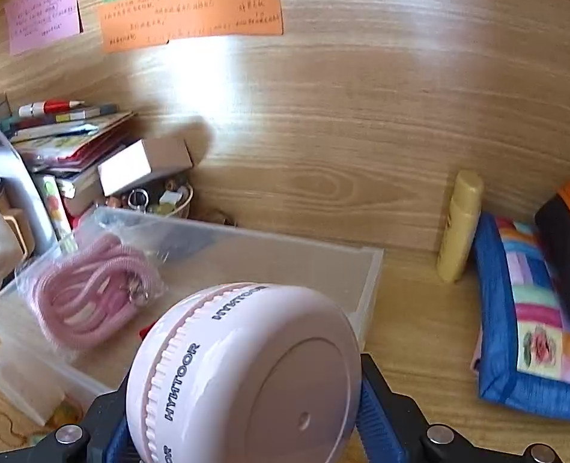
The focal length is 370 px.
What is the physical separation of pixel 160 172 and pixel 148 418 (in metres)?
0.312

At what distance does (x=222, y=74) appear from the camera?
13.39 inches

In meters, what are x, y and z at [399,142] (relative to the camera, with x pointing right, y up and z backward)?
(0.107, 0.084, -0.327)

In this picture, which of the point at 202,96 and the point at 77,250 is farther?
the point at 202,96

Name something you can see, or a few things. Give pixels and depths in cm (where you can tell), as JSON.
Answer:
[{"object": "yellow bottle", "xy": [460, 225], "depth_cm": 29.3}, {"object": "blue patchwork pouch", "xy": [540, 328], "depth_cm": 19.5}, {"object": "clear plastic box", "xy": [259, 255]}]

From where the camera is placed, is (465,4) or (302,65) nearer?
(465,4)

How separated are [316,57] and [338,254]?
180 mm

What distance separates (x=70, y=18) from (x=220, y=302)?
44.2 centimetres

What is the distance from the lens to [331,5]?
27.8cm

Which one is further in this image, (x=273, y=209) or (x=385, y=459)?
(x=273, y=209)

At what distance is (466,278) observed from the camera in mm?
336

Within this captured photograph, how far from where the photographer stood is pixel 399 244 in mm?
380

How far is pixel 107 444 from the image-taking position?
0.208ft

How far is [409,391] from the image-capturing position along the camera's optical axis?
23.6cm

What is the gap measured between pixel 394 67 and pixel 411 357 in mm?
240

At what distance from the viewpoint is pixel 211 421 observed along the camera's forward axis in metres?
0.061

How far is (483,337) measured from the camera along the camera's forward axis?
8.56 inches

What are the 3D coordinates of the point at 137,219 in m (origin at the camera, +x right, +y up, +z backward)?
(-0.130, 0.012, -0.310)
